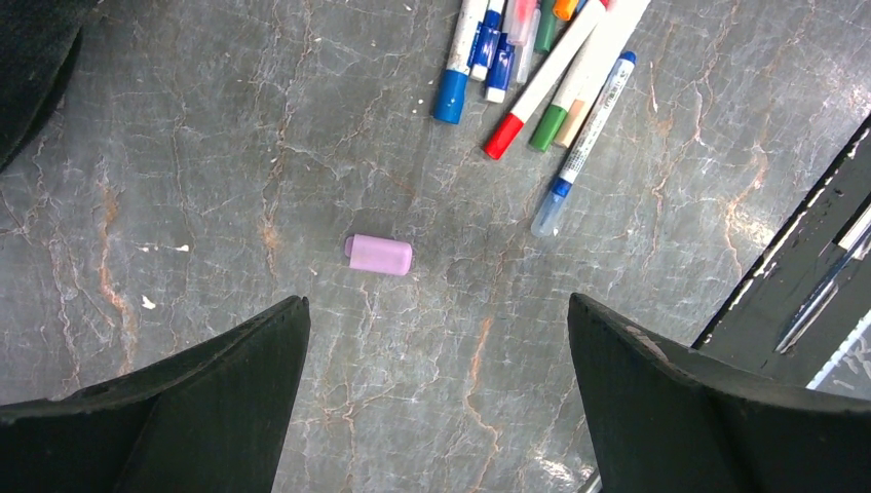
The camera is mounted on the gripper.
can u tell if the cap is left or right of gripper
Reply in plain English. Relative to the end effector, the cap falls on the left.
How close are the fingertips to the pens, distance-wise? Reply in plain English. The pens is located 0.204m from the end effector's fingertips.
How far does the arm still need to advance before the fingertips are even with the cap? Reply in plain English. Projected onto the approach axis, the distance from the fingertips to the cap comes to 0.102m.
tool tip to the black base rail, distance please
Reply in plain English. The black base rail sits 0.371m from the gripper's fingertips.
